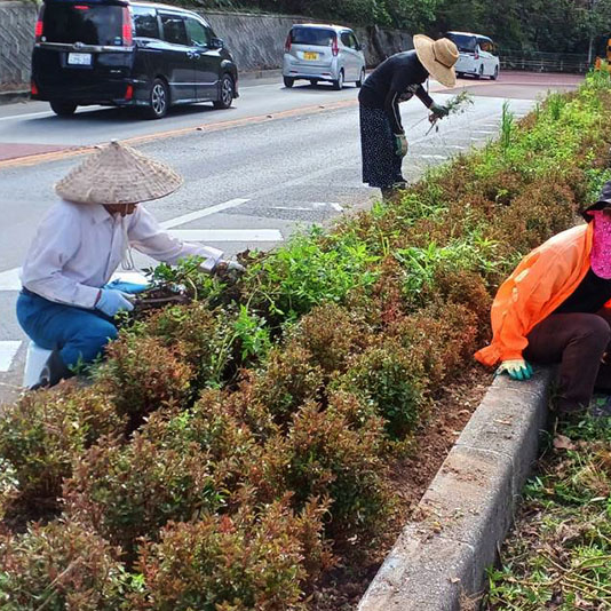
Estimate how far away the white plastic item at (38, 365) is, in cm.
385.5
